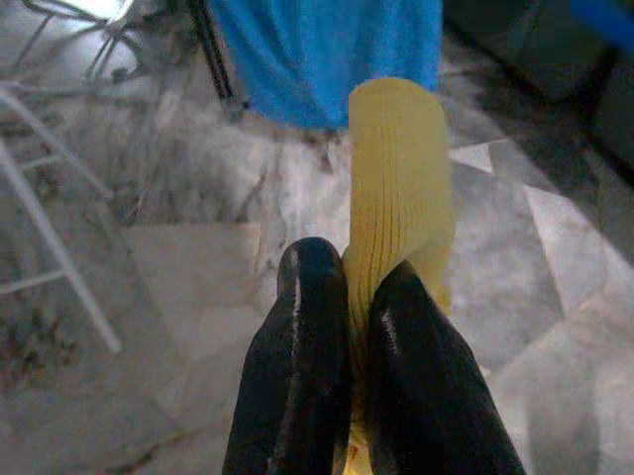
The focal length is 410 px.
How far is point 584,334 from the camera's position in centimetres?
72.5

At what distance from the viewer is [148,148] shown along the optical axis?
3.378 feet

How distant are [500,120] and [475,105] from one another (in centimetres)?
7.9

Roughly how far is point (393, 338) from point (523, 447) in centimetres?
72.3

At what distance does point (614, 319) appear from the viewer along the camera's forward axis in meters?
0.740

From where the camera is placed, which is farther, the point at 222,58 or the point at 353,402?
the point at 222,58

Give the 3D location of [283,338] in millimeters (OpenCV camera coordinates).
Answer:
(-6, 16, 62)

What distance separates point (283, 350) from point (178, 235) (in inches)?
34.37

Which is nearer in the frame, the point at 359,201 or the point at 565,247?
the point at 359,201

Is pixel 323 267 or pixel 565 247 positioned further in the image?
pixel 565 247

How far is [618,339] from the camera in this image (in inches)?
28.31

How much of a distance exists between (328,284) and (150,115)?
119.2cm

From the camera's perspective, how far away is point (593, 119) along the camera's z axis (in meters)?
0.896

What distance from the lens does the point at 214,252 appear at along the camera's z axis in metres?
0.850

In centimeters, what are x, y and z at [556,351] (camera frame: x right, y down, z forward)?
(41.9, 20.8, 71.1)

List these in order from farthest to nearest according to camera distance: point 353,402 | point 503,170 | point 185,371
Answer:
1. point 503,170
2. point 185,371
3. point 353,402

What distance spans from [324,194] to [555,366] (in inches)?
22.05

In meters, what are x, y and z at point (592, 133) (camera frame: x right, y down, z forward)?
(0.626, -0.235, 0.918)

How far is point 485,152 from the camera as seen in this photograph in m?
0.960

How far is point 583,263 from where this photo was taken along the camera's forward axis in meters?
0.801

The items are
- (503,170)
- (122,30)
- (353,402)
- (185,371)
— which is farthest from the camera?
(122,30)

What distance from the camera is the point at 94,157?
1.023 metres

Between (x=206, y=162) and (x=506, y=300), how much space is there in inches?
29.18
